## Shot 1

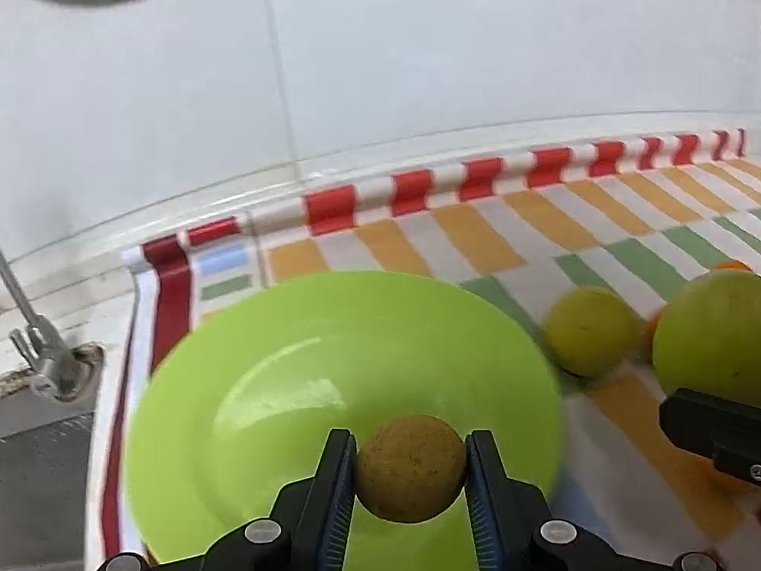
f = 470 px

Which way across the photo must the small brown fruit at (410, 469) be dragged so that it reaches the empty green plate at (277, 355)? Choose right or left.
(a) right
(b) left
(b)

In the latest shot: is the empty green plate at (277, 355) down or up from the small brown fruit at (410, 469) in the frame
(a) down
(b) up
(b)

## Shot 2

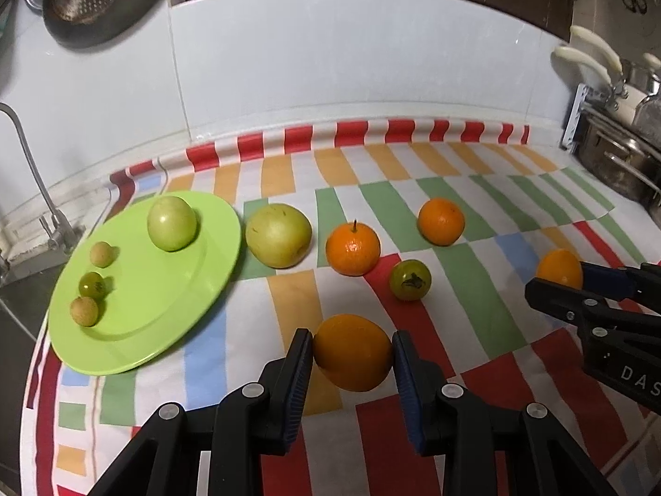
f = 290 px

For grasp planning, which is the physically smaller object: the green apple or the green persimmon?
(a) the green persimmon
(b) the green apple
(a)

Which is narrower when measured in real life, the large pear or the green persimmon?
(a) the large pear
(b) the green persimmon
(b)

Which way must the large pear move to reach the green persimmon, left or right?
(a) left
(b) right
(b)

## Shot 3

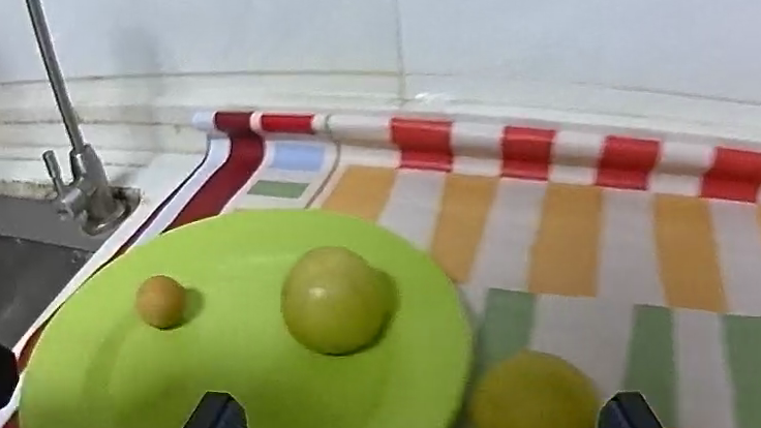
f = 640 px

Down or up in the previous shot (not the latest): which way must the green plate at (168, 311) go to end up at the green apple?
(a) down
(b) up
(b)

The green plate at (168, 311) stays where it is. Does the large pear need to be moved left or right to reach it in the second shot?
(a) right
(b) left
(b)

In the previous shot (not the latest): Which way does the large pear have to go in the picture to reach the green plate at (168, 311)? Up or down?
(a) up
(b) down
(b)

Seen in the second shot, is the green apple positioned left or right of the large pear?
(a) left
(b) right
(a)

